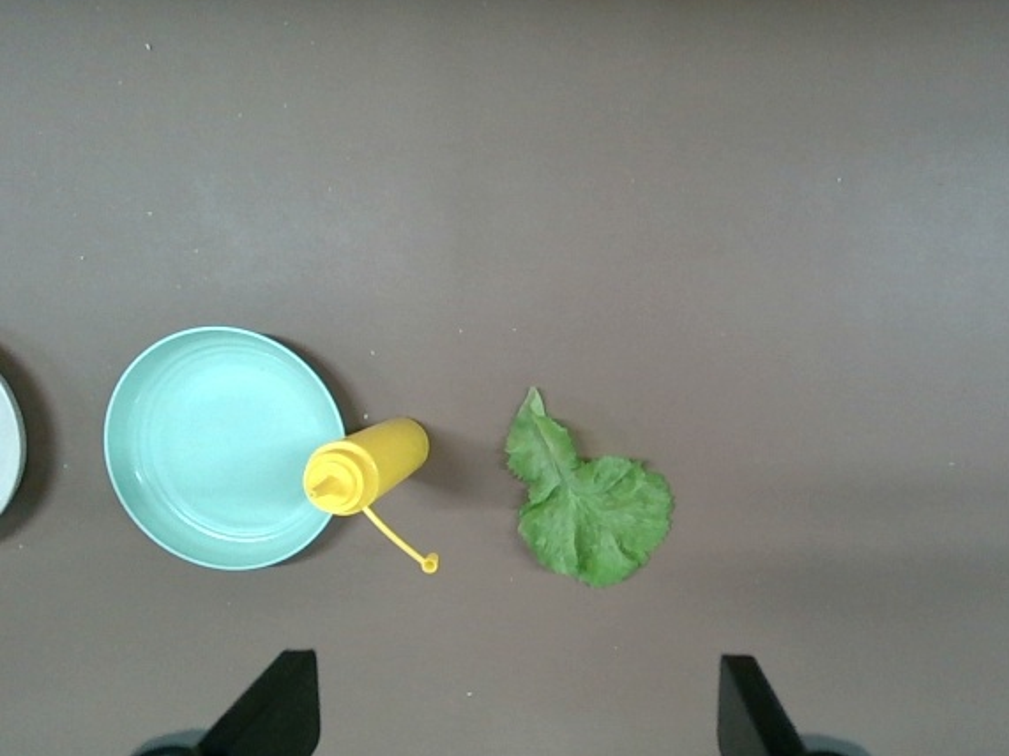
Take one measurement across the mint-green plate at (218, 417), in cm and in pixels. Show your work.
Actual span ≈ 19.7 cm
Opposite edges: (203, 564), (238, 328)
Span in pixels = √((238 − 203)² + (564 − 328)²) = 239 px
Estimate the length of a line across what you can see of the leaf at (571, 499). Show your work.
Actual span ≈ 14.4 cm
Opposite edges: (507, 455), (651, 554)
Span in pixels = √((651 − 507)² + (554 − 455)²) = 175 px
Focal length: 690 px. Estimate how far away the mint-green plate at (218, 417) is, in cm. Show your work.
Distance from the camera = focal length × actual span ÷ span in pixels = 690 × 19.7 ÷ 239 = 56.9 cm
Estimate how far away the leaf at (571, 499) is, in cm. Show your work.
Distance from the camera = focal length × actual span ÷ span in pixels = 690 × 14.4 ÷ 175 = 56.8 cm
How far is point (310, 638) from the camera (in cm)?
59.2
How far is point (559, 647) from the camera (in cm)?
58.5
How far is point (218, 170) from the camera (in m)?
0.539
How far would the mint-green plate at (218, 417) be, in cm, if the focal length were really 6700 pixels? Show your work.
Distance from the camera = focal length × actual span ÷ span in pixels = 6700 × 19.7 ÷ 239 = 552.3 cm
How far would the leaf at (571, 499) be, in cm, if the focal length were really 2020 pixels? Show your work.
Distance from the camera = focal length × actual span ÷ span in pixels = 2020 × 14.4 ÷ 175 = 166.2 cm
